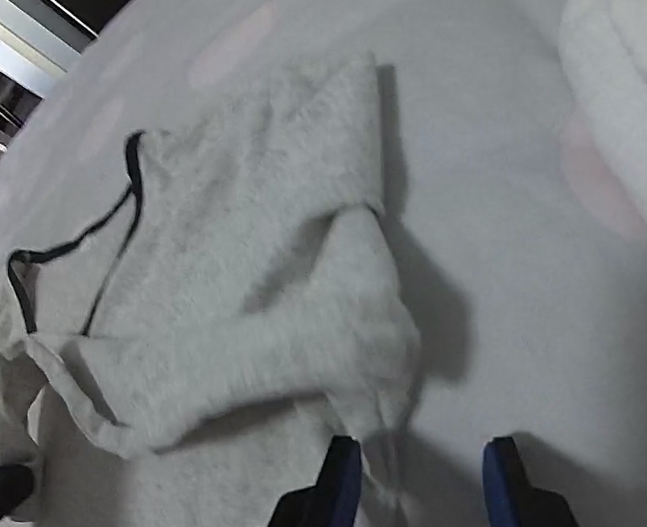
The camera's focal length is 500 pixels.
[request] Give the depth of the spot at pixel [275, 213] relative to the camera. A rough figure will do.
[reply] roughly 18 cm
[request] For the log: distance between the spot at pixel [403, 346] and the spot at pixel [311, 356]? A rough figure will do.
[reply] roughly 3 cm
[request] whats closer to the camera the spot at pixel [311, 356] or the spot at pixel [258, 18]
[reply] the spot at pixel [311, 356]
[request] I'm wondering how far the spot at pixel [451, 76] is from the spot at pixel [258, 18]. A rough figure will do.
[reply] roughly 19 cm
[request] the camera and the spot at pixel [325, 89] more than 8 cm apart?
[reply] yep
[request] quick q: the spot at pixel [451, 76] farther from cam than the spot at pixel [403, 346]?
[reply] yep
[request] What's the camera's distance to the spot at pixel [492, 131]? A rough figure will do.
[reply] roughly 15 cm
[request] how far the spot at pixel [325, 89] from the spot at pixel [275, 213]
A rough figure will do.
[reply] roughly 6 cm
